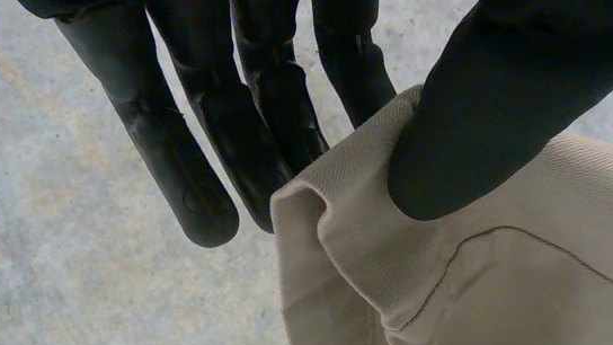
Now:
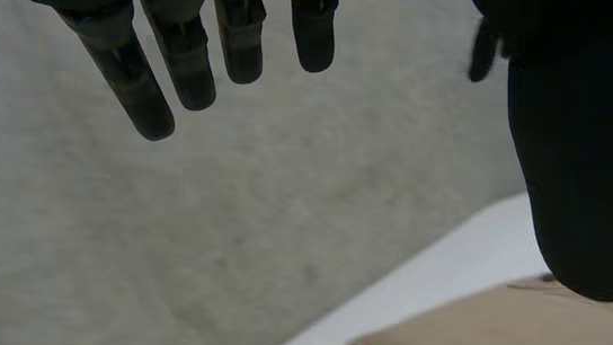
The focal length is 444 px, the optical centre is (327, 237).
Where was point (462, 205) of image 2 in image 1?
out of view
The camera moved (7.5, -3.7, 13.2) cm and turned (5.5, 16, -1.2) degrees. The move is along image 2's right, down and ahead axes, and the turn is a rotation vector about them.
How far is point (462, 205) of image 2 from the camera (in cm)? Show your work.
In image 1: out of view, so can't triangulate
Depth ≈ 85.2 cm
